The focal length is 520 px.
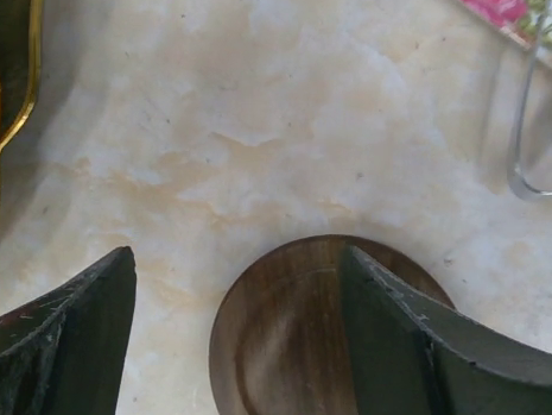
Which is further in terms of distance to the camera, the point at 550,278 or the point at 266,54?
the point at 266,54

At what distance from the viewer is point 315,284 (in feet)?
0.603

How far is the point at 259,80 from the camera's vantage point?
19.4 cm

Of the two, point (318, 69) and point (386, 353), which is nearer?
point (386, 353)

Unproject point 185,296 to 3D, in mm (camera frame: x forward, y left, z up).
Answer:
(196, 35, -34)

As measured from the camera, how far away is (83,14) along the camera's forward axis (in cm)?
21.0

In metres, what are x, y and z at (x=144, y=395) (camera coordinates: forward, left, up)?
(0.197, 0.051, -0.072)

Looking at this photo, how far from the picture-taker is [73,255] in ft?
0.674

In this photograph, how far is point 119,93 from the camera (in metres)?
0.205

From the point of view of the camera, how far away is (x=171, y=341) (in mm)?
196

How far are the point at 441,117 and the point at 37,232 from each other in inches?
6.49

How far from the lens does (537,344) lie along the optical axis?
0.173 m

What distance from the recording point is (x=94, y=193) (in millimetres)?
205

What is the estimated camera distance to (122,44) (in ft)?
0.674

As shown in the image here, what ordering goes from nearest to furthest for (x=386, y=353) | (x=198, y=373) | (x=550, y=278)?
(x=386, y=353) < (x=550, y=278) < (x=198, y=373)

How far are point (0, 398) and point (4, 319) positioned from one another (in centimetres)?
2.9

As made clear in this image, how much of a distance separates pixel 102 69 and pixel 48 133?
0.117 feet

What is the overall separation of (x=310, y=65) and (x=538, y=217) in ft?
0.310

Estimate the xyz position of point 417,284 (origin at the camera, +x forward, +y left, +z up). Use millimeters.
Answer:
(175, -47, -26)

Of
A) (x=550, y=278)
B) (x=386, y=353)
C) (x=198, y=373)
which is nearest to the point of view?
(x=386, y=353)

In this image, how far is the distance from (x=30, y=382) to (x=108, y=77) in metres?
0.157
